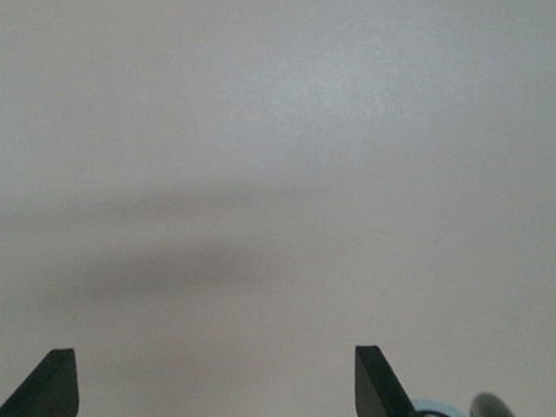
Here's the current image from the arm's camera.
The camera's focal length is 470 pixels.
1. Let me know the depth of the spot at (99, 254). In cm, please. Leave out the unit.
61.3
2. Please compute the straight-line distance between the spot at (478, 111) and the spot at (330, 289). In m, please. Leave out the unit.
0.290
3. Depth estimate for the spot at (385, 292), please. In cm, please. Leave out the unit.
63.1
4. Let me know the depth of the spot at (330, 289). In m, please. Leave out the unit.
0.628
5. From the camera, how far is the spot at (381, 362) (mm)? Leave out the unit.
138
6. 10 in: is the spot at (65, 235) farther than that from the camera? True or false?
true
